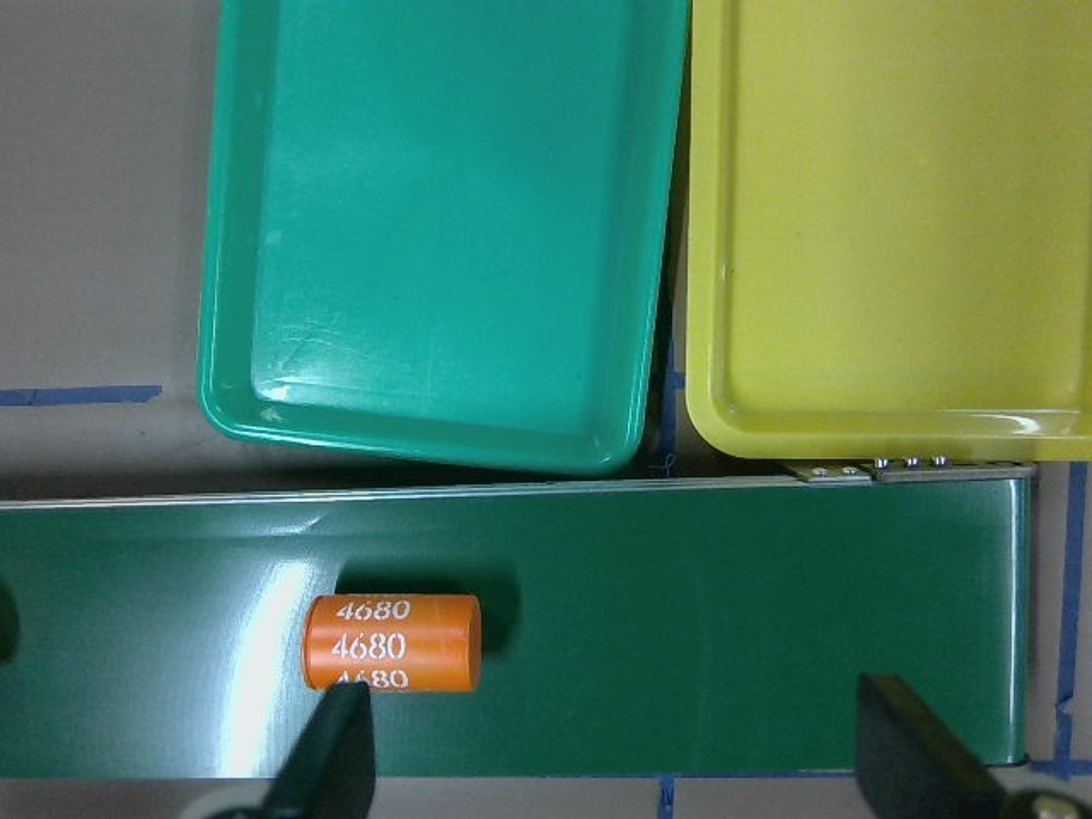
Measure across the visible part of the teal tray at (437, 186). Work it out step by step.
Actual size ≈ 25.1 cm
Opposite edges: (208, 206), (662, 239)
Apparent size = √((662 − 208)² + (239 − 206)²) = 455 px
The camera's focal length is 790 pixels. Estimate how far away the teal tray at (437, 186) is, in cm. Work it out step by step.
Distance = focal length × actual size ÷ apparent size = 790 × 25.1 ÷ 455 = 43.6 cm
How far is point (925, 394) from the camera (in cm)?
45.5
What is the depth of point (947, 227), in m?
0.445
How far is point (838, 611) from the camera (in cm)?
39.9
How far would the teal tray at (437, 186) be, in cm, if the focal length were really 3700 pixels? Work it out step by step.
Distance = focal length × actual size ÷ apparent size = 3700 × 25.1 ÷ 455 = 204.1 cm
